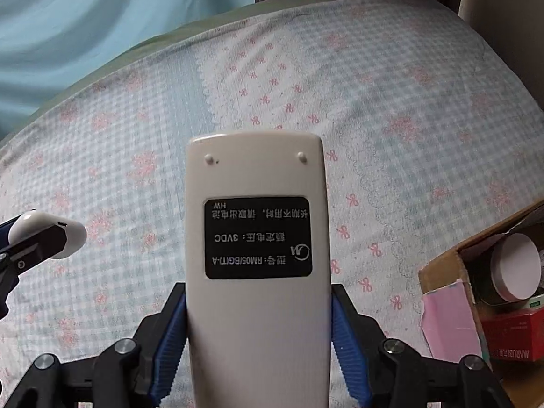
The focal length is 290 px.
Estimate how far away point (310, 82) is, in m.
0.38
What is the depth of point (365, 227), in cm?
29.5
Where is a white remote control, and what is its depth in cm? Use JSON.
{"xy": [255, 219], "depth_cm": 10.2}
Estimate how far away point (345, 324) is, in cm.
9.0
